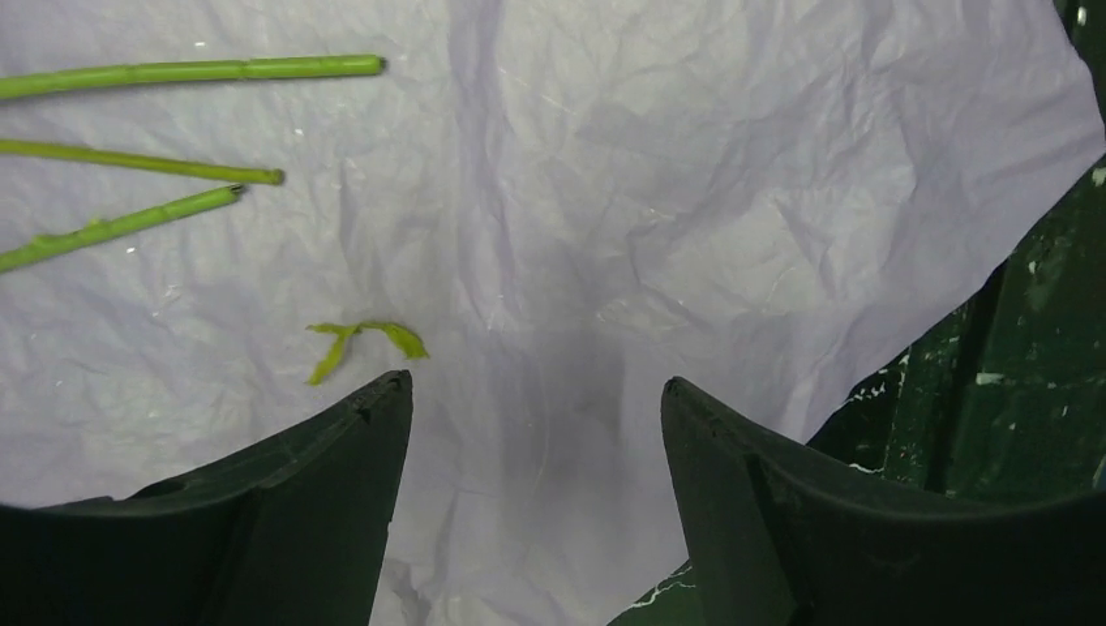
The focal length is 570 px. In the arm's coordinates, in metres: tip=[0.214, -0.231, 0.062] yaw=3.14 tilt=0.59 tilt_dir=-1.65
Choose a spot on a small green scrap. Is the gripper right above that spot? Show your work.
Small green scrap: pixel (404, 339)
Spot straight below the gripper: (529, 335)
Offset right in the image ≈ -0.042 m
Offset up in the image ≈ -0.001 m
Image right, in the arm's axes = (cos(yaw), sin(yaw)) = (cos(3.14), sin(3.14)) = (-1.000, 0.002)
Image up, in the arm's axes = (-sin(yaw), cos(yaw)) = (-0.002, -1.000)
Move = offset right × image right + offset up × image up = -0.042 × (-1.000, 0.002) + (-0.001) × (-0.002, -1.000) = (0.042, 0.001) m
New position = tip + move = (0.214, -0.231) + (0.042, 0.001) = (0.256, -0.230) m
Length of the move = √(0.042² + 0.001²) = 0.042 m
Lined up (within 0.02 m)? 0.042 ≥ 0.02, so no
